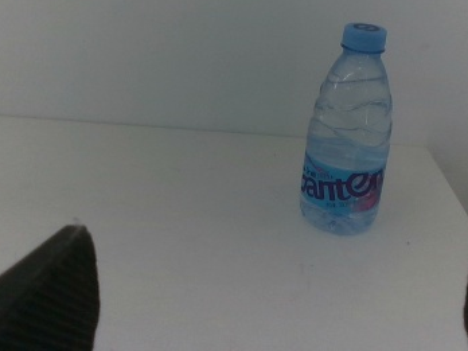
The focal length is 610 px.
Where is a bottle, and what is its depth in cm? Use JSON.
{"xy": [351, 120], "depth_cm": 44.0}
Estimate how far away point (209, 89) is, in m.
0.63
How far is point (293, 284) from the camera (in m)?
0.42
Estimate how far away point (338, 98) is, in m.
0.44
